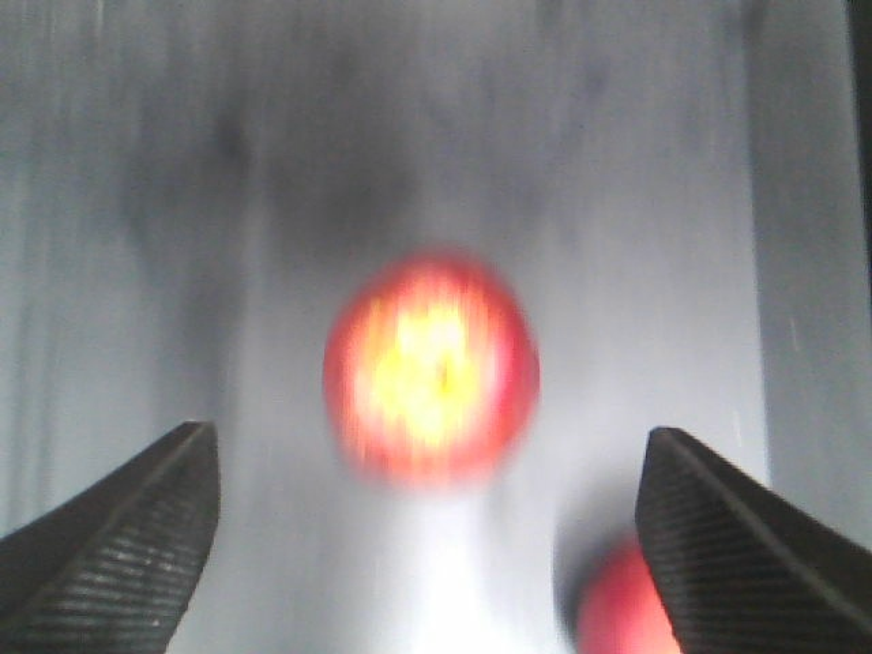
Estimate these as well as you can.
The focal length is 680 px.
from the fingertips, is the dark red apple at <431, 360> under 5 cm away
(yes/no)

no

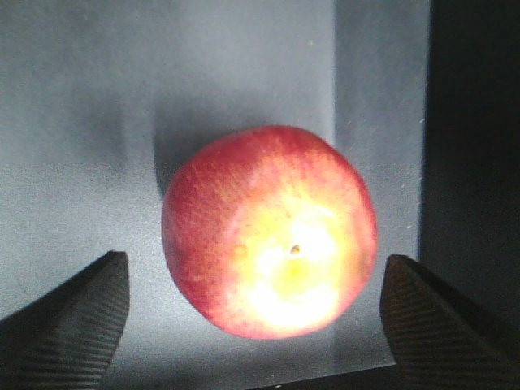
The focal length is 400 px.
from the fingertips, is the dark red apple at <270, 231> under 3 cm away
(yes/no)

yes

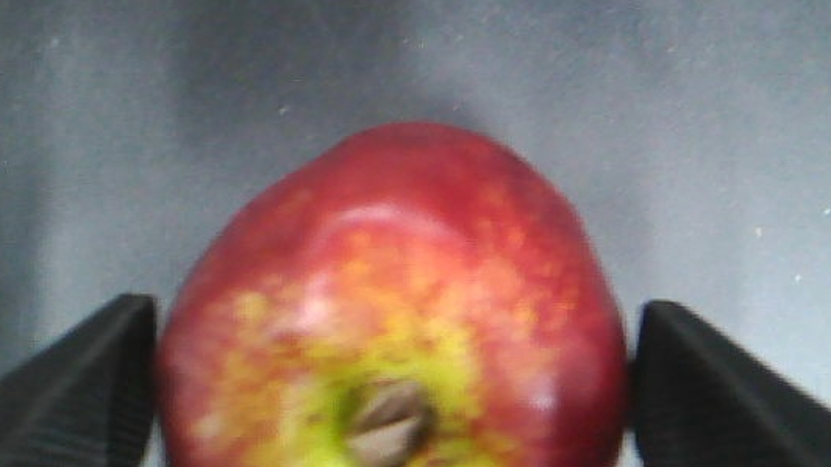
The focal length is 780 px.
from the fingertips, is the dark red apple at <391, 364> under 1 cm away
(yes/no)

no

